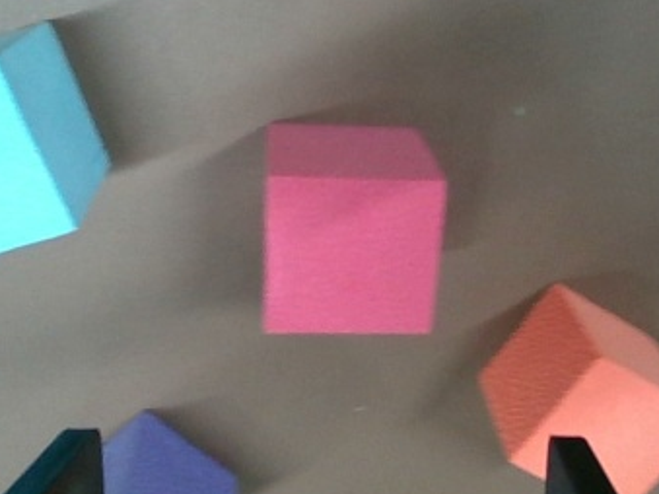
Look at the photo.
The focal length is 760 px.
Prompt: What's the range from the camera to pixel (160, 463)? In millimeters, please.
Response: 339 millimeters

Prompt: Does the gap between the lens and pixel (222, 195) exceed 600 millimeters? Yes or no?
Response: no

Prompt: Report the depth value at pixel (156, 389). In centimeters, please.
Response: 35.1 centimeters

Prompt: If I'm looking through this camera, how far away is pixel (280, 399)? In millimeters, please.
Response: 358 millimeters

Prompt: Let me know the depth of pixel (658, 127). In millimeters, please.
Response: 308 millimeters

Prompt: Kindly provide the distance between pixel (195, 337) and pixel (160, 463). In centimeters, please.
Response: 5.6 centimeters

